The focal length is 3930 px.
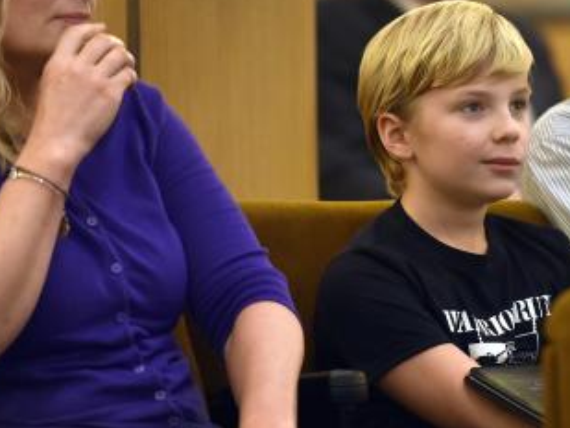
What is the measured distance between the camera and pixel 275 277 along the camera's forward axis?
4838mm

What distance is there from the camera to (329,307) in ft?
16.3

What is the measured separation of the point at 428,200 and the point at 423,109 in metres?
0.12

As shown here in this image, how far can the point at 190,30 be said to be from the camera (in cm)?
591

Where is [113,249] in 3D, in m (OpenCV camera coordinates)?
(-0.20, 0.04, 4.56)

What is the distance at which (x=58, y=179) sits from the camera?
435 centimetres

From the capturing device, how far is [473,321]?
5.00 m

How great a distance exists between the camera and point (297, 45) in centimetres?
625

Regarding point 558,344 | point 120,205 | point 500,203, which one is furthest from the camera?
point 500,203

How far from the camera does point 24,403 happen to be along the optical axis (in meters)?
4.38

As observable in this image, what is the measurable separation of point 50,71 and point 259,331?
0.40 m

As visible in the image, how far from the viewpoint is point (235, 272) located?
4765 millimetres

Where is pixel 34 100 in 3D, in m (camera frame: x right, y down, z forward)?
(-0.31, -0.14, 4.81)

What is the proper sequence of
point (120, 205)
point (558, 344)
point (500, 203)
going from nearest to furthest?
point (558, 344)
point (120, 205)
point (500, 203)

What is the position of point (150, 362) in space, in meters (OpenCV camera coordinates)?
(-0.16, 0.17, 4.56)

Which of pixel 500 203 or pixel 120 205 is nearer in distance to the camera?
pixel 120 205

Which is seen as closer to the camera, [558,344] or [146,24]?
[558,344]

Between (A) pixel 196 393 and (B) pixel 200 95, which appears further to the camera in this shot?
(B) pixel 200 95

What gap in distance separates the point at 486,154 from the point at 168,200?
49 cm

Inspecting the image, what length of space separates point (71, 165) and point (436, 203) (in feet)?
2.96

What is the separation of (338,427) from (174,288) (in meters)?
0.29

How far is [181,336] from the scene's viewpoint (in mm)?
5115

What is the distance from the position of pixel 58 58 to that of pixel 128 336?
34cm
